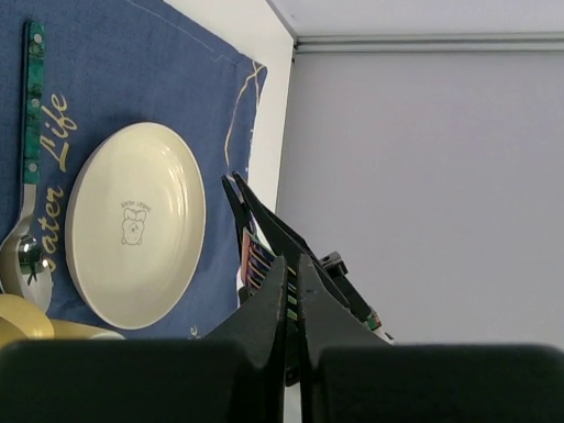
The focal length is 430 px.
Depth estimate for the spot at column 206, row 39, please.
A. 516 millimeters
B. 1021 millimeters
A.
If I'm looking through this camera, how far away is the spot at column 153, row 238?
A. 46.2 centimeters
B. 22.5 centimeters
A.
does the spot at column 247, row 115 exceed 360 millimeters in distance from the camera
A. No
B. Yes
B.
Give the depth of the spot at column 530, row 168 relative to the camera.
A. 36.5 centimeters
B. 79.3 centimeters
B.
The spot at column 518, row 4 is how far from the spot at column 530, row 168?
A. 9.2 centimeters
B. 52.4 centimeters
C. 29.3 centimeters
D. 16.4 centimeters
C.
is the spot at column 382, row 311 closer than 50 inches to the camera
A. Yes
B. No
A.
